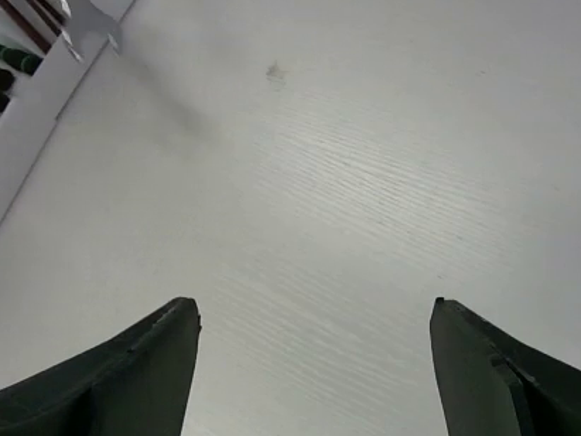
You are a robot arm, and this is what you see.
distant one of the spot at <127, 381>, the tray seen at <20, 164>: The tray seen at <20, 164>
